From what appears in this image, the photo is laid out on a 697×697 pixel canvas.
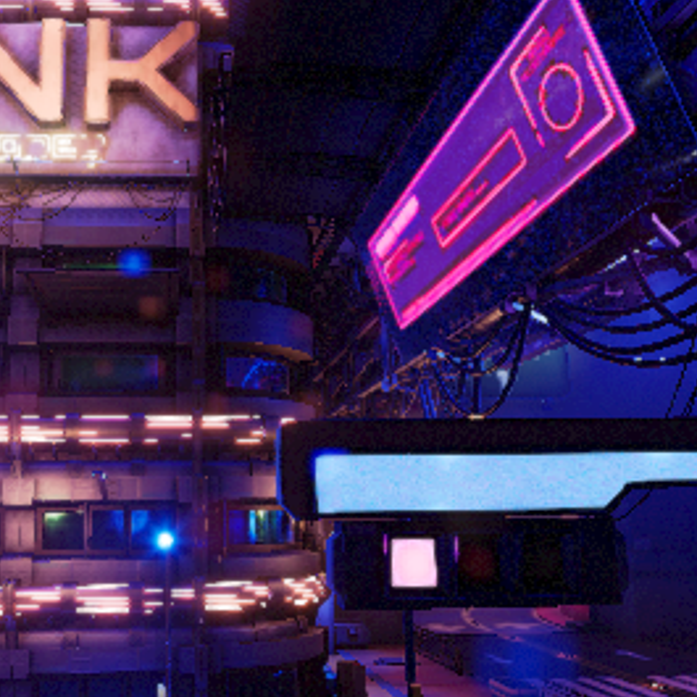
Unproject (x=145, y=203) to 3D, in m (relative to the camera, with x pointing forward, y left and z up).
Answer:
(25.28, 6.33, 4.45)

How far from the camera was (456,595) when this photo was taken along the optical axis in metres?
7.55

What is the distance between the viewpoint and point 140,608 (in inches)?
879

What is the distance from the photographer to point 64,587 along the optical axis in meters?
22.0

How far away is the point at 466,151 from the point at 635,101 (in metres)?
5.16

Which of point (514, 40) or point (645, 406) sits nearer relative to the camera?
point (514, 40)

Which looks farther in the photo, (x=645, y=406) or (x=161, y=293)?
(x=645, y=406)

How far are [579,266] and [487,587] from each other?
393 inches

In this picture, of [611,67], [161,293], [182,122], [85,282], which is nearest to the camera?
[611,67]

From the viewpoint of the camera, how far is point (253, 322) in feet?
84.6

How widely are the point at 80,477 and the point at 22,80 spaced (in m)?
11.8

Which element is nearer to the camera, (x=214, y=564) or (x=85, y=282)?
(x=85, y=282)

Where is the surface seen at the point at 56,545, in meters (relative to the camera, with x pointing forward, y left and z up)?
(23.62, 8.62, -5.80)

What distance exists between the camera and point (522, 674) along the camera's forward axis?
3774cm

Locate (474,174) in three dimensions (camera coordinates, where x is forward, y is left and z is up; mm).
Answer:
(17113, -2340, 3398)

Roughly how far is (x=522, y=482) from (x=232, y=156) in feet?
51.2

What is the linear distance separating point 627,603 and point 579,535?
45176 mm

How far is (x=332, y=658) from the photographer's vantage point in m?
40.1

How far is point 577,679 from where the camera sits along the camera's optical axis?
120 ft

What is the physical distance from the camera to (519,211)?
16.0 m

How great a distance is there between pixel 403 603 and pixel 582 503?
1916mm

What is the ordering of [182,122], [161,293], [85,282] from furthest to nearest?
1. [182,122]
2. [161,293]
3. [85,282]

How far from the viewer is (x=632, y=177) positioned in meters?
12.8
